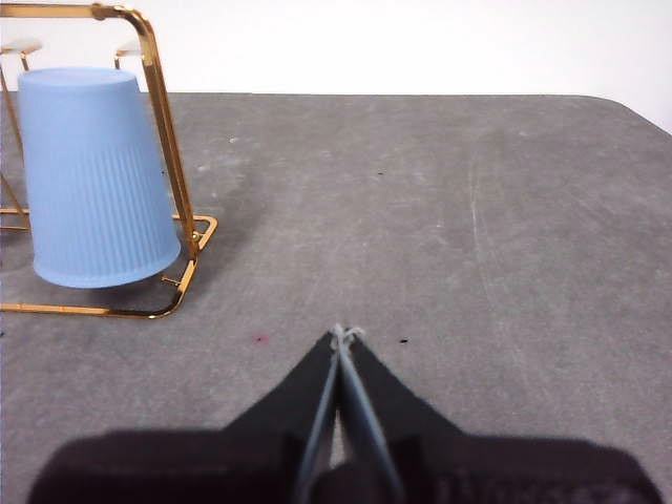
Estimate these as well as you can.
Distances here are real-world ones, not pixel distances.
Q: Pixel (268, 306) is how far from pixel (128, 402)? No need to be exact.
A: Roughly 100 mm
Q: which one closer to camera, pixel (391, 281) or pixel (128, 402)?
A: Pixel (128, 402)
Q: Find which of pixel (268, 306) and pixel (18, 218) lies farther from the camera.
A: Pixel (18, 218)
Q: Pixel (558, 112) vs pixel (144, 113), which is nearer the lens?
A: Pixel (144, 113)
Q: the depth at pixel (487, 413)? No need to be exact.
A: Roughly 249 mm
Q: Not the pixel distance, the real one: how far is pixel (487, 413) from pixel (558, 112)? No need to be exact.
A: Roughly 536 mm
